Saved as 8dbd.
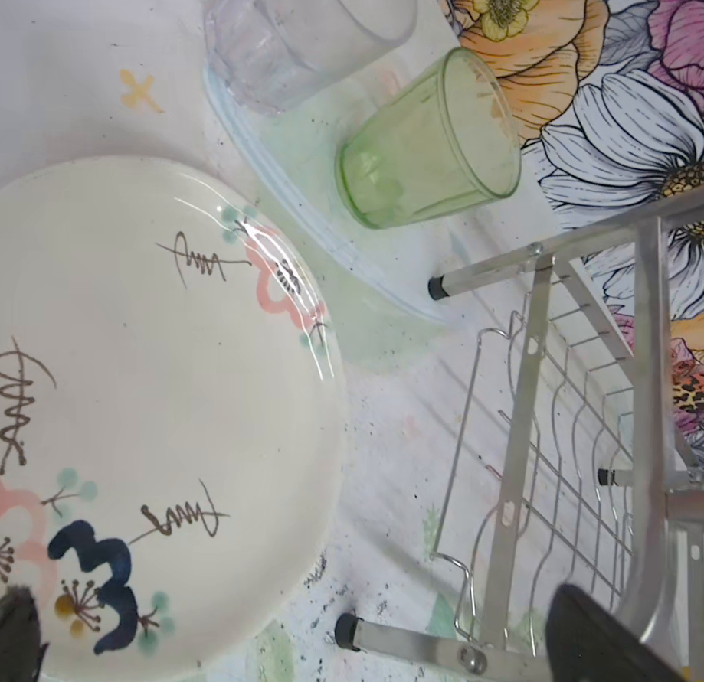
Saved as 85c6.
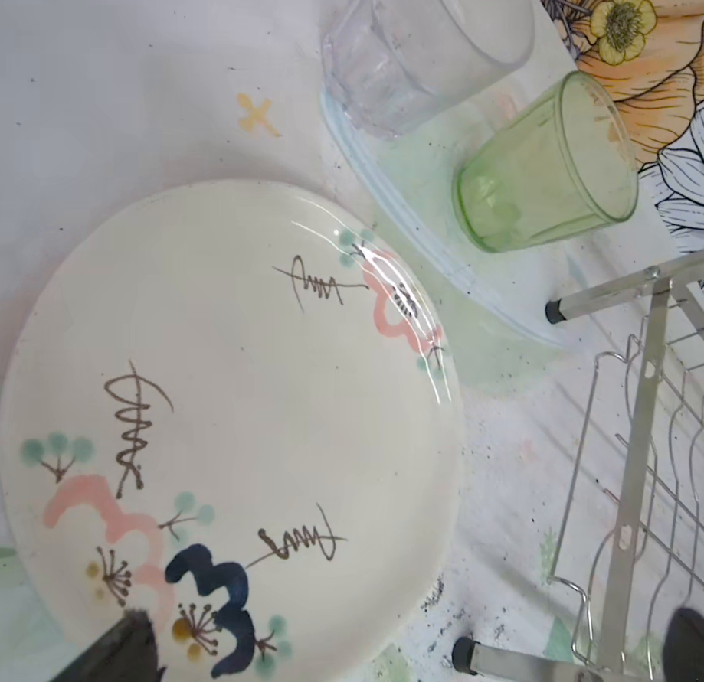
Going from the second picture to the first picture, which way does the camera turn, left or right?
right
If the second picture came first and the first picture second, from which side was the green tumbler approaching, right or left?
right
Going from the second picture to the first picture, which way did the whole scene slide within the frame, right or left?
left
